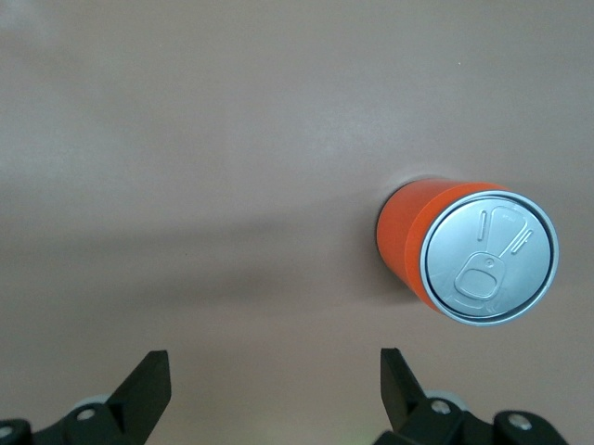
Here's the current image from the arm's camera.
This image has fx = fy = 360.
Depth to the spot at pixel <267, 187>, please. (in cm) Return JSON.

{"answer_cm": 60.6}

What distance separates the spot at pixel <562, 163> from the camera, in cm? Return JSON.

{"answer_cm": 59.9}

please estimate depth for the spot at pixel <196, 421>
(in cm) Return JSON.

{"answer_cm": 67.4}

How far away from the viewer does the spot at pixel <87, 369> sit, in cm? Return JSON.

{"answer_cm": 65.5}

